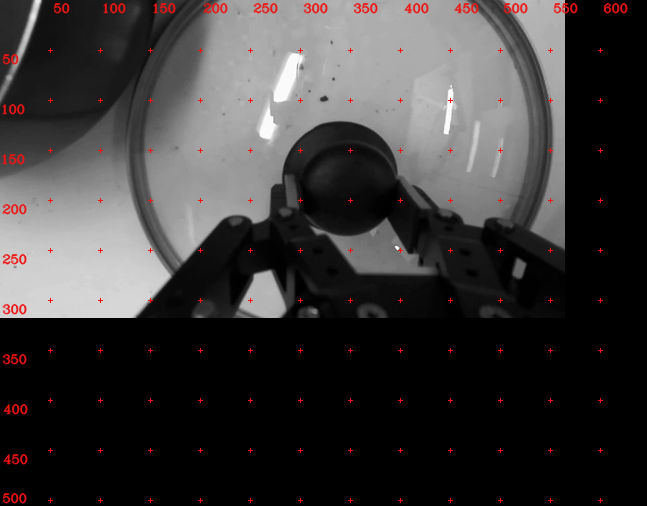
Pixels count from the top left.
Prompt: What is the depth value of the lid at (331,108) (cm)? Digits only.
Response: 19.9

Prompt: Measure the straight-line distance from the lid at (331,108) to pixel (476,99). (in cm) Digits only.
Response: 8.7

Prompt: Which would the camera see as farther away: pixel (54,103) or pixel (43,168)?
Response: pixel (43,168)

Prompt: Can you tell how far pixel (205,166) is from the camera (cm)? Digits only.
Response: 21.0

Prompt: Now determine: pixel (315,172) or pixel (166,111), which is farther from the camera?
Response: pixel (166,111)

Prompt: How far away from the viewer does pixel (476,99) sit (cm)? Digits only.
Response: 19.5

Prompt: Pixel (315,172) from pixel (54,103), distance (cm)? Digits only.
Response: 10.8

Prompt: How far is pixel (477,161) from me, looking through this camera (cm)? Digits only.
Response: 20.2

